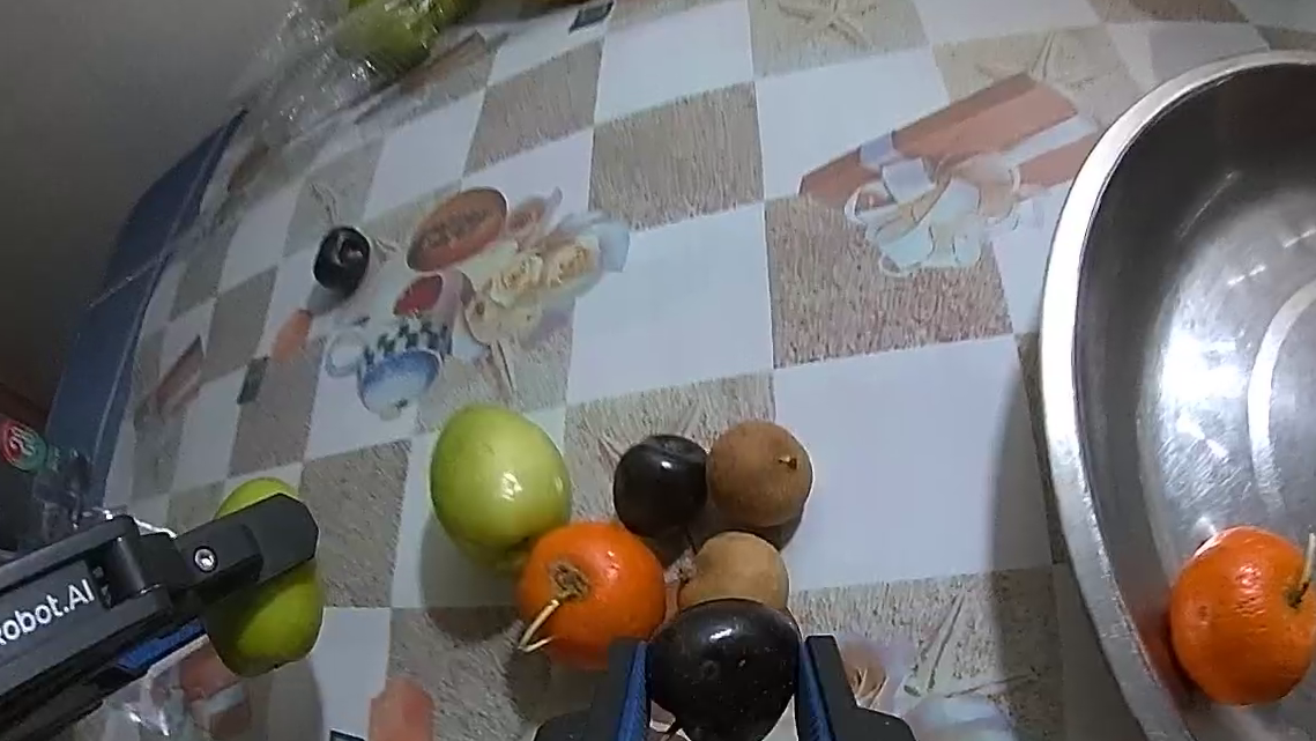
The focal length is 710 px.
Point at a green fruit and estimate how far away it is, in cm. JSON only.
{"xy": [496, 466], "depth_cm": 17.9}
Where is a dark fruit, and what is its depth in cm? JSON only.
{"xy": [727, 659], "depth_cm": 11.4}
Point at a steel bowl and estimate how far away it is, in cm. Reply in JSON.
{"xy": [1253, 288], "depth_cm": 15.1}
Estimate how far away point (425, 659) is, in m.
0.21
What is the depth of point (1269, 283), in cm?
14.9
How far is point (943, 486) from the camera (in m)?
0.17
